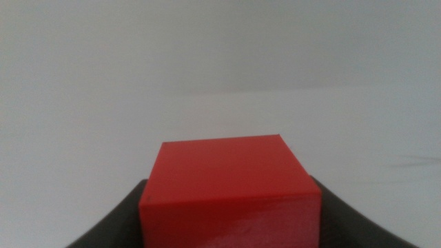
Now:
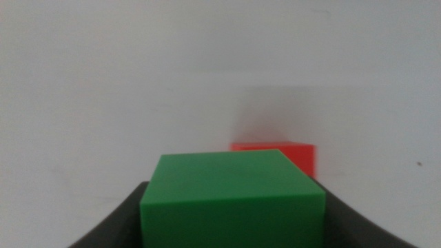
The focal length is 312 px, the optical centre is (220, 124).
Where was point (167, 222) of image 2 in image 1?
moved
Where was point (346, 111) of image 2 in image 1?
out of view
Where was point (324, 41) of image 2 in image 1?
out of view
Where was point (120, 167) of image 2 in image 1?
[316, 112]
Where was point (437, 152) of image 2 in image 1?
out of view
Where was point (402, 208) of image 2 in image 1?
out of view
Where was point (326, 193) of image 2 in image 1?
on the gripper
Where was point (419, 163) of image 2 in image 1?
out of view
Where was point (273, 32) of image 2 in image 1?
out of view
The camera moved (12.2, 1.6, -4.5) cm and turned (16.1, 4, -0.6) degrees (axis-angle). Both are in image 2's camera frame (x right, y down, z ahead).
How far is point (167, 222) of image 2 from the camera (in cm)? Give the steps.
In image 1: it moved, so can't triangulate
Estimated depth ~ 9.1 cm
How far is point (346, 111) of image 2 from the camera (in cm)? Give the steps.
In image 1: out of view, so can't triangulate
Estimated depth ~ 26.5 cm
